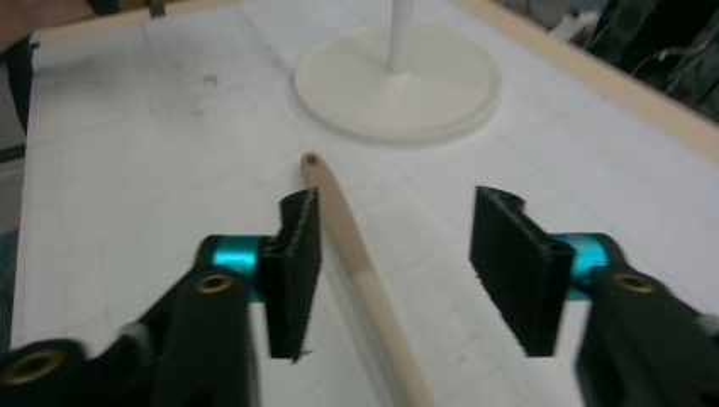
What is the direct line distance between the spot at [238, 289] and the handle at pixel [356, 255]? Going straight from the spot at [238, 289] to the handle at pixel [356, 255] covers 177 millimeters.
So how far away from us is the spot at [138, 41] in this picture? In this image, the depth of the spot at [138, 41] is roughly 442 millimeters.
I need to know which is nearer the camera, the handle at pixel [356, 255] or the spot at [512, 382]. In the depth comparison of the handle at pixel [356, 255] and the spot at [512, 382], the closer one is the spot at [512, 382].
